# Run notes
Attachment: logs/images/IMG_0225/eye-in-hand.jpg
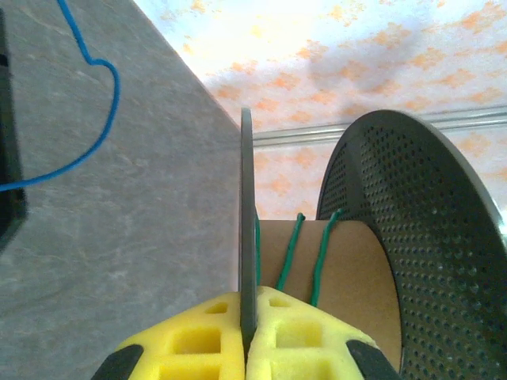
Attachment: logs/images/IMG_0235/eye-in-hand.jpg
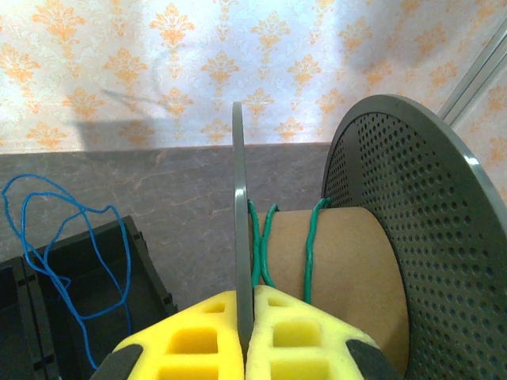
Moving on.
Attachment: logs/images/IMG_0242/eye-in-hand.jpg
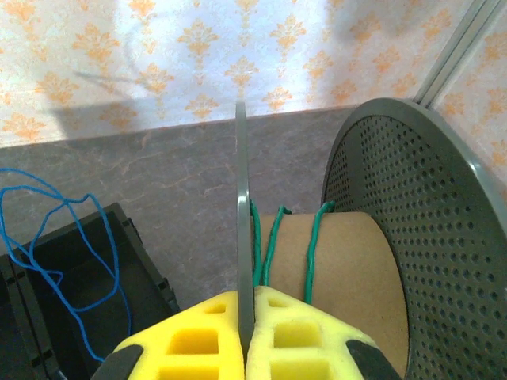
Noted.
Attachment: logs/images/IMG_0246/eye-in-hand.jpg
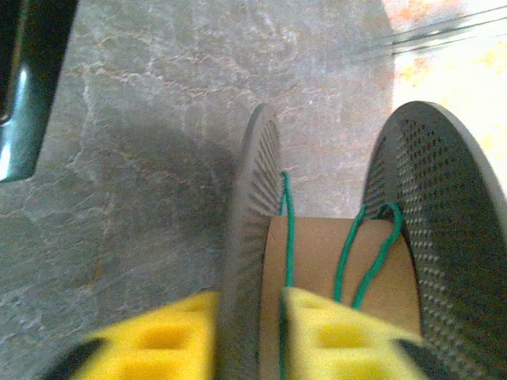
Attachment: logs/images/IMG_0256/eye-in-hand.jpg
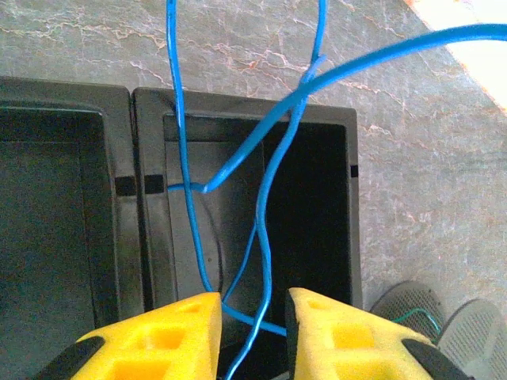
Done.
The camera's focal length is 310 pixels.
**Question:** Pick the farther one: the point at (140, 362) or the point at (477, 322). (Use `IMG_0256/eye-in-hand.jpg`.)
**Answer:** The more distant is the point at (477, 322).

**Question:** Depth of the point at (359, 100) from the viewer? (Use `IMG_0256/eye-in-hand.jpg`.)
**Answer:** Roughly 296 millimeters.

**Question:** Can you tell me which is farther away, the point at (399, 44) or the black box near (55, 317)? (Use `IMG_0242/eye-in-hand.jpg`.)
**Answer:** The farther one is the point at (399, 44).

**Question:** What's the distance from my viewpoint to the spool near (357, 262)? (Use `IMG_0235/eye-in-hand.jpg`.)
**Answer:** Looks like 134 millimeters.

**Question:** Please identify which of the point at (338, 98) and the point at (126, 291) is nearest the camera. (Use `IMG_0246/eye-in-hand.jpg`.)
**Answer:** It's the point at (126, 291).

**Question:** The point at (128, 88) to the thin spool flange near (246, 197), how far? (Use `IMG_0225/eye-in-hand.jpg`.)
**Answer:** 407 millimeters or so.

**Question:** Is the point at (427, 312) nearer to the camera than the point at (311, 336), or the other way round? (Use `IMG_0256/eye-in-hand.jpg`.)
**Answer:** The point at (311, 336) is closer to the camera.

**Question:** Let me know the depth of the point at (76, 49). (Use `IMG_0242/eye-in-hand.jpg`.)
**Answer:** 427 millimeters, roughly.

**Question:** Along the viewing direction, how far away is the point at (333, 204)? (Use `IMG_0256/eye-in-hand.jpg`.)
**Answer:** Looks like 180 millimeters.

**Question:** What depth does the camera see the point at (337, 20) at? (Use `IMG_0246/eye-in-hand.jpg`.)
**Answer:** 351 millimeters or so.

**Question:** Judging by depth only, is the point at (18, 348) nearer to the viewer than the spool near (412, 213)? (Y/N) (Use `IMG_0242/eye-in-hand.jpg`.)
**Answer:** N.

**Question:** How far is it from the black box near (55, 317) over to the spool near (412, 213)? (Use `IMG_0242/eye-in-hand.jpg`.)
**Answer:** ~362 millimeters

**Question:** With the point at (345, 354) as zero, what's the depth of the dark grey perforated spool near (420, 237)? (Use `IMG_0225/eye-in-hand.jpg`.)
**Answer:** It's 47 millimeters deeper.

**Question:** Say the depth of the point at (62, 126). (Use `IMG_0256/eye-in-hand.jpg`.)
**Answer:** Around 121 millimeters.

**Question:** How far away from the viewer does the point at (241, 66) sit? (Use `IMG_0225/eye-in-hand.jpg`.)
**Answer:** Maybe 575 millimeters.

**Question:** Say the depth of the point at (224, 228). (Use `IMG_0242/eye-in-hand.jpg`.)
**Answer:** It's roughly 456 millimeters from the lens.

